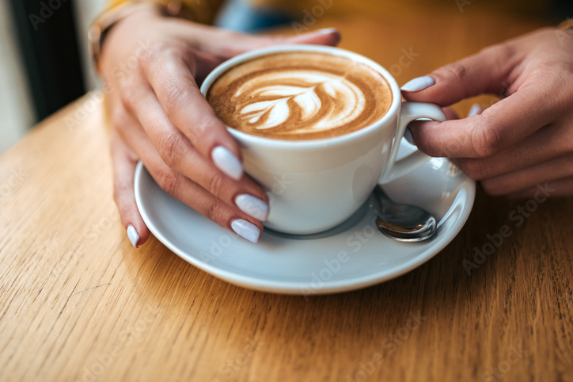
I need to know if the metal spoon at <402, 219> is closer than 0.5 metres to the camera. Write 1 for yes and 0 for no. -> 1
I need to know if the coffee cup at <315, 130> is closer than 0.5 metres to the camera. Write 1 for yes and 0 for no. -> 1
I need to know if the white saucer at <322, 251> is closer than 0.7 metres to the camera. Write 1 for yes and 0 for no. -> 1
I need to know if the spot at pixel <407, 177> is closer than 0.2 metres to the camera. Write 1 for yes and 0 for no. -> 0
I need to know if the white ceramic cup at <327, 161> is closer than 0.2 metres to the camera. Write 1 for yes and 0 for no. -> 0
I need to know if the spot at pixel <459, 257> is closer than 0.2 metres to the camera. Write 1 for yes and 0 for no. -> 0
